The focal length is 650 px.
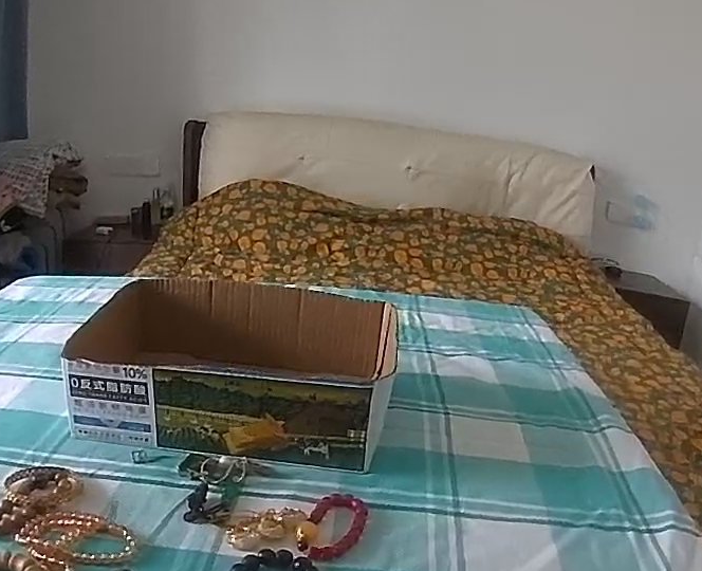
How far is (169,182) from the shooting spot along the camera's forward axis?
285.7cm

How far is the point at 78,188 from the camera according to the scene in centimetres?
271.8

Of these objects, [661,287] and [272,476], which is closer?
[272,476]

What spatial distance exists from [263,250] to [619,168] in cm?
169.9

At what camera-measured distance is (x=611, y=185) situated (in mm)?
2857

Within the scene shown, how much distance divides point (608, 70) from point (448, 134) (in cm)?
86.3

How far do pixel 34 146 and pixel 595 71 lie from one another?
2506mm

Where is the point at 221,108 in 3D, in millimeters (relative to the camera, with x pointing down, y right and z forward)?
(-799, -538, 2770)

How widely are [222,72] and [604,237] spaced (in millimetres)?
1858

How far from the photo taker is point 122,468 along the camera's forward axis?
50.9cm

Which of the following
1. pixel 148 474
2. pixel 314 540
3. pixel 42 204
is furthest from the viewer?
pixel 42 204

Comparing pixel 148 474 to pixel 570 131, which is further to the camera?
pixel 570 131

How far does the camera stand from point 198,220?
2.472 meters

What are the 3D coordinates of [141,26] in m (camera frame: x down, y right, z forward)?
(-1.208, -0.874, 2.670)

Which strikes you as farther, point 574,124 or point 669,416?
point 574,124

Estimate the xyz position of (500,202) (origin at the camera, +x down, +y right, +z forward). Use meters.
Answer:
(-0.368, 0.633, 2.705)

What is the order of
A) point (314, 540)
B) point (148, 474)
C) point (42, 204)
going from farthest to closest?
1. point (42, 204)
2. point (148, 474)
3. point (314, 540)

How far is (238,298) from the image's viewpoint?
712 mm

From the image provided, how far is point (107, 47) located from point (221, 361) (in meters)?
2.475

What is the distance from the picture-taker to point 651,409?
1427 millimetres

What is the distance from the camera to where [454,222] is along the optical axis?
259.5cm

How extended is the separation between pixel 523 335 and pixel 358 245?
1503mm

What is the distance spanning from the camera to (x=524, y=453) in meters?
0.606
